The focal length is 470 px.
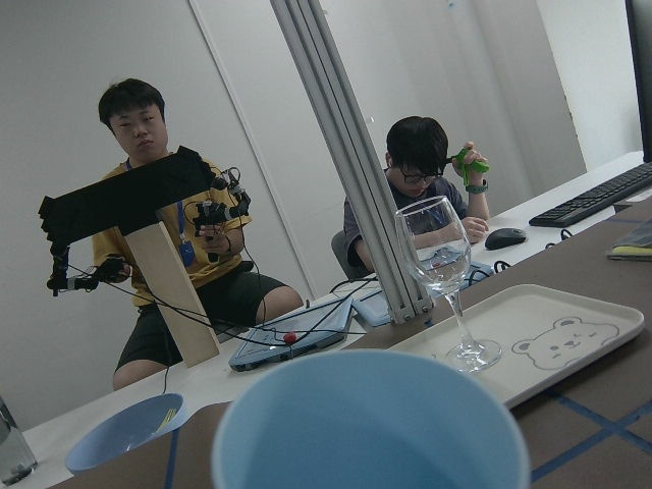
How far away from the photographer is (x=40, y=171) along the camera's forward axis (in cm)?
229.3

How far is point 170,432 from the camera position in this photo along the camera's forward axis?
694 mm

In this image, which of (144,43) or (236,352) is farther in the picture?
(144,43)

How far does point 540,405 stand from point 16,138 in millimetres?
2566

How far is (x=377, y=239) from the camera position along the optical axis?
0.72 metres

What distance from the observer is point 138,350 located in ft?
4.75

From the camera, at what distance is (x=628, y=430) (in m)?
0.38

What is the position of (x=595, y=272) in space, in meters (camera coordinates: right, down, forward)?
(0.377, 0.035, 0.663)

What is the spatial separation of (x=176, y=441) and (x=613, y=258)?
2.203 feet

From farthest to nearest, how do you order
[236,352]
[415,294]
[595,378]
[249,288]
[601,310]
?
[249,288], [236,352], [415,294], [601,310], [595,378]

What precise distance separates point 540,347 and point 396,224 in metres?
0.21

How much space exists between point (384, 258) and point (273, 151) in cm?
196.2

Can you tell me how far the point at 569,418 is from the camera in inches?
16.41

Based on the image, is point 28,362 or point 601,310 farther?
point 28,362

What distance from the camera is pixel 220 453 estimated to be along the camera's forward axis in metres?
0.17

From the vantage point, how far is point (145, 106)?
1.57 metres

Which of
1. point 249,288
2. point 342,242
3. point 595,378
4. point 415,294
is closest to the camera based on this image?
point 595,378

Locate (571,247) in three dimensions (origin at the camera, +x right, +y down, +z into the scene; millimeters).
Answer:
(407, 0, 789)

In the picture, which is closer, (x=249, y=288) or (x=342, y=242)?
(x=249, y=288)

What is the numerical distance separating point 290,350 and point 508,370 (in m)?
0.60

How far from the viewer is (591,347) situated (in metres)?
0.49

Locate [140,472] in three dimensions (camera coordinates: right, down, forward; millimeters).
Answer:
(-242, 292, 614)

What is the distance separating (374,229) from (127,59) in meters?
2.18
